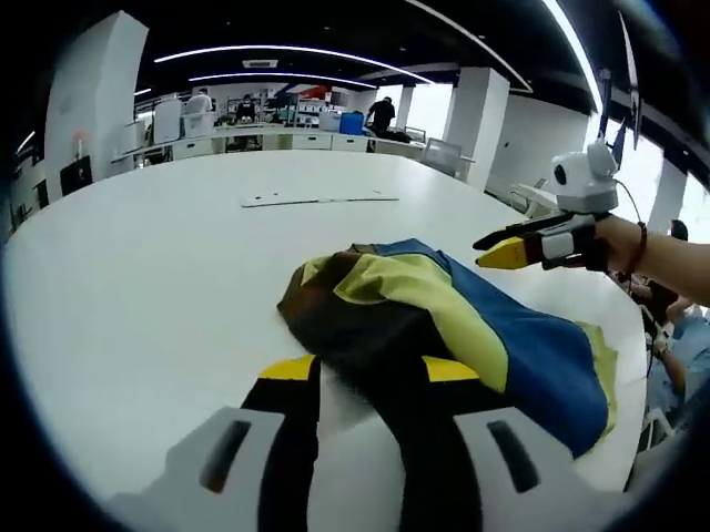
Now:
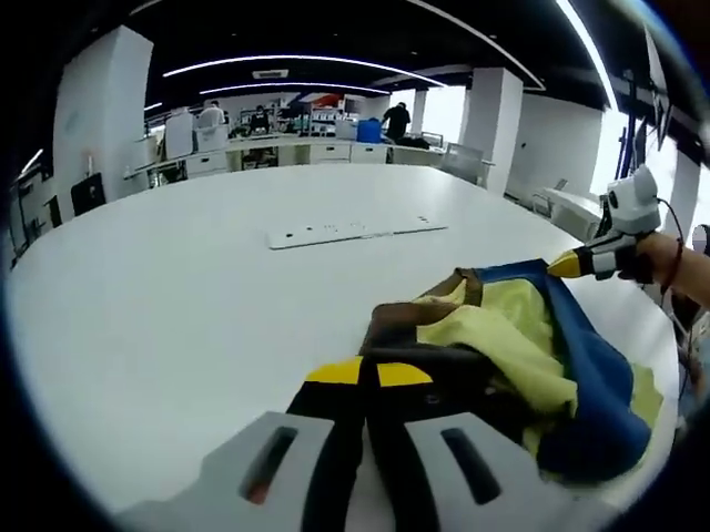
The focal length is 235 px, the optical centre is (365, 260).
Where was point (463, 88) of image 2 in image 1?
[450, 86]
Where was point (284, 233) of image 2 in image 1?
[254, 196]
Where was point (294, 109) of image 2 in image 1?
[281, 99]
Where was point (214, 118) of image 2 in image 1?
[202, 105]
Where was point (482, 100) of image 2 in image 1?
[467, 98]
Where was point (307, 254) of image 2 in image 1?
[272, 211]
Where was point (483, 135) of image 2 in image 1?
[466, 133]
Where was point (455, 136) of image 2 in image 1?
[439, 133]
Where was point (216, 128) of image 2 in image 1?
[203, 114]
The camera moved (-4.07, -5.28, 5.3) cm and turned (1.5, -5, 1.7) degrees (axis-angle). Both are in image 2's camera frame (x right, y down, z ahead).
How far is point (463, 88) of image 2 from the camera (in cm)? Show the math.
In image 1: (450, 86)
Lens distortion: too large to triangulate
Depth ~ 406.6 cm
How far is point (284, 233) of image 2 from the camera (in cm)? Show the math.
In image 1: (254, 196)
Lens distortion: too large to triangulate
Depth ~ 31.9 cm
